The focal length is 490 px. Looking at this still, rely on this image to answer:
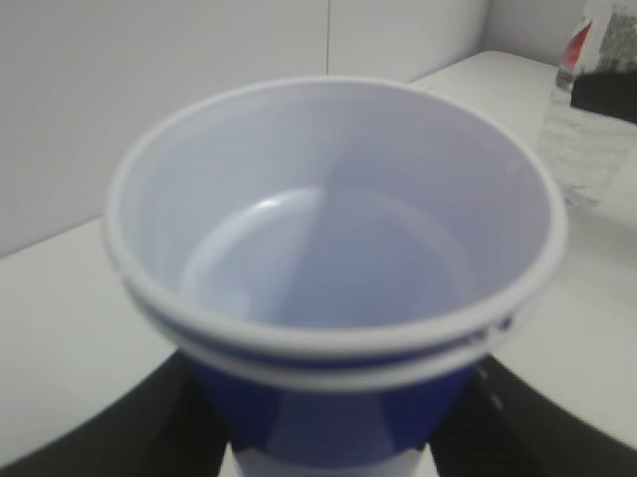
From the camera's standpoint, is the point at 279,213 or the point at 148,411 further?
the point at 279,213

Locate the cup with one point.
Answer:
(333, 248)

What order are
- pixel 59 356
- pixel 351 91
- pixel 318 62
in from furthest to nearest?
1. pixel 318 62
2. pixel 59 356
3. pixel 351 91

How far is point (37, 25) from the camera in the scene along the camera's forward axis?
309 millimetres

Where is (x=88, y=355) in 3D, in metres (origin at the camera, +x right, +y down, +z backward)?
(-0.136, 0.078, -0.291)

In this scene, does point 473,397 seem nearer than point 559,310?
Yes

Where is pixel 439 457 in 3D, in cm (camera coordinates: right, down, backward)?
(2.5, 4.9, -10.4)

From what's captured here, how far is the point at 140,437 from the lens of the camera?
0.228ft

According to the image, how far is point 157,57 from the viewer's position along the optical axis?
1.240 feet

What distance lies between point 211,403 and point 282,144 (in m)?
0.055

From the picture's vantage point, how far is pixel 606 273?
362 millimetres

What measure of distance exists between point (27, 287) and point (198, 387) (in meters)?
0.304

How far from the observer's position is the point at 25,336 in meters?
0.301

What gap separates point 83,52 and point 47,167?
3.39 inches

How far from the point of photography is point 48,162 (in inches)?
13.92

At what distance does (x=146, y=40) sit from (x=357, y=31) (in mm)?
253

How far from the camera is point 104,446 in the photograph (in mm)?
67

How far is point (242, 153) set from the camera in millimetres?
105
